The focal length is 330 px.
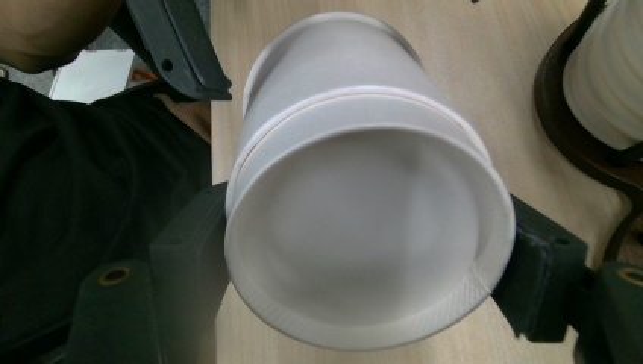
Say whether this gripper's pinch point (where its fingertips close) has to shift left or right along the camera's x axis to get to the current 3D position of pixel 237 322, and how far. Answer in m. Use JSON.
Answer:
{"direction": "left", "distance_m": 0.055}

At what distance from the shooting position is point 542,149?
0.173 metres

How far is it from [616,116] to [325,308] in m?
0.151

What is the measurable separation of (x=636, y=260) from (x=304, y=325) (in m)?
0.154

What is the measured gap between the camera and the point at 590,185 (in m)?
0.164

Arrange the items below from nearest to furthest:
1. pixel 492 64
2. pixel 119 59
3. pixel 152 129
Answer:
pixel 492 64 → pixel 152 129 → pixel 119 59

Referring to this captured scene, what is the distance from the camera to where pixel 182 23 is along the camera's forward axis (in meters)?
0.085

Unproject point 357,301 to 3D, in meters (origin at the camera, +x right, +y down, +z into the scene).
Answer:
(0.009, 0.029, 0.079)

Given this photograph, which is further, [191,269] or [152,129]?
[152,129]

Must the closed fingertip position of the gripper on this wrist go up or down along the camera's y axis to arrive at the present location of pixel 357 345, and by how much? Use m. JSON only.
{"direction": "down", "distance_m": 0.034}

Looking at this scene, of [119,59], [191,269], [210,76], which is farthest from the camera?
[119,59]

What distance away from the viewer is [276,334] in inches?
6.88

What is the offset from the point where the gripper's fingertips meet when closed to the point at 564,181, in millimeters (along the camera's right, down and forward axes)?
(115, -7, 54)

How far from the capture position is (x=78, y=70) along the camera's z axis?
830mm

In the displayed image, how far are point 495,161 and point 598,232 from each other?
5.7 cm

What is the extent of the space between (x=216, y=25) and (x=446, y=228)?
0.239m

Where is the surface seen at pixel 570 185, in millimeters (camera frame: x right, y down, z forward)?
(127, 2, 165)

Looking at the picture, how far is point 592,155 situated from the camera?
15.7 cm

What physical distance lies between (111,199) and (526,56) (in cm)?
29.7

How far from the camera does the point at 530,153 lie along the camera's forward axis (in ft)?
0.569

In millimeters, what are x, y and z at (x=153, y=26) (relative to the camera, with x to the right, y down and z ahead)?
(-42, -39, 81)

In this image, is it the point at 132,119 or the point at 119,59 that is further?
the point at 119,59

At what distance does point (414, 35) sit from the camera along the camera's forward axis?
0.205m

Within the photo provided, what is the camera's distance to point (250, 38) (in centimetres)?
23.1

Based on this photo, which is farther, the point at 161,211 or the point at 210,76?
the point at 161,211

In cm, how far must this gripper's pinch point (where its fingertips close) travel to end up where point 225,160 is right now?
12.2
